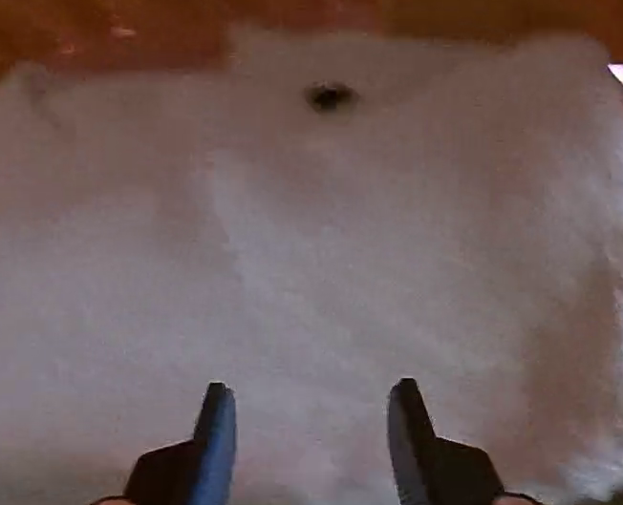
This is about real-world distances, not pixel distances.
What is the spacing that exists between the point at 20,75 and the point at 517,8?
0.303 metres

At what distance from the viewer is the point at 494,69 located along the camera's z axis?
0.245m

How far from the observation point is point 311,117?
252 millimetres

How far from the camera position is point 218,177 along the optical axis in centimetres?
24.3

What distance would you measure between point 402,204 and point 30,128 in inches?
8.67

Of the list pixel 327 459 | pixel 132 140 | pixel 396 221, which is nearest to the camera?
pixel 327 459

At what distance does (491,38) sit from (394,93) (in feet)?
0.192

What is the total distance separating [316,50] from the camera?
28.0 centimetres

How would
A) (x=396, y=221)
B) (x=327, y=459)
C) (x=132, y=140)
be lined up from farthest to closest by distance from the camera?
1. (x=132, y=140)
2. (x=396, y=221)
3. (x=327, y=459)

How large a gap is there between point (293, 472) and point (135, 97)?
0.215 m

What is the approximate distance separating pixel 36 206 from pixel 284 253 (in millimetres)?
134

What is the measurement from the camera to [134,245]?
230 millimetres

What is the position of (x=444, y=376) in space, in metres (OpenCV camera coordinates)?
(0.039, 0.036, 0.166)

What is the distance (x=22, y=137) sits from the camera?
301 millimetres

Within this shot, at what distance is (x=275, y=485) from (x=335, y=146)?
0.138m

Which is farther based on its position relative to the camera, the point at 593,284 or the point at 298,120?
the point at 298,120

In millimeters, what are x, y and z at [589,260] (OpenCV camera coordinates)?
(89, 2, 175)

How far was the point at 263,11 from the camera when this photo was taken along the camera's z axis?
1.011 feet

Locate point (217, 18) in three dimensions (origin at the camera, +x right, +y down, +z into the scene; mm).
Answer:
(-53, -133, 316)

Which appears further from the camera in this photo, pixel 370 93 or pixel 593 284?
pixel 370 93

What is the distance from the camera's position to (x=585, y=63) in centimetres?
22.9

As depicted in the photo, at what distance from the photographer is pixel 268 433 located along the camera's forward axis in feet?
0.543

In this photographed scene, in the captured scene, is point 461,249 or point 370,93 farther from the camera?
point 370,93
